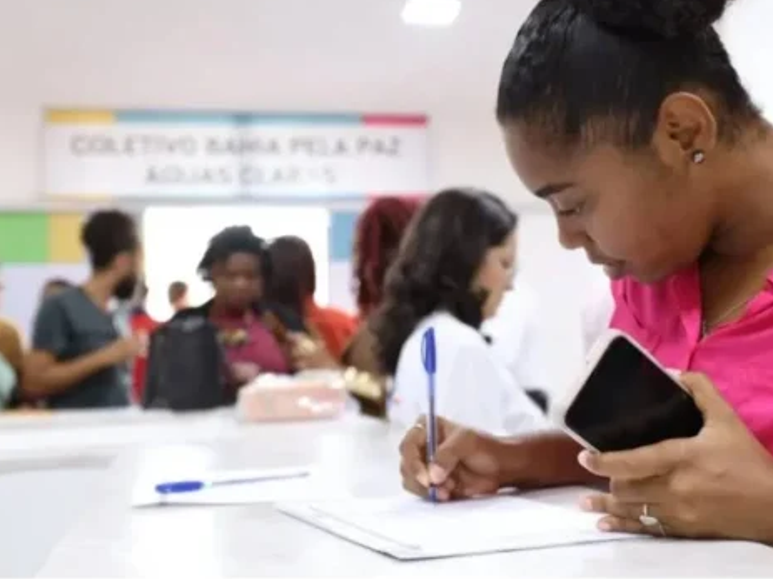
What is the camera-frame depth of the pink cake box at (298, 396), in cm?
221.5
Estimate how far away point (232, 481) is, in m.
1.120
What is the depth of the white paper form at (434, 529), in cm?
87.6
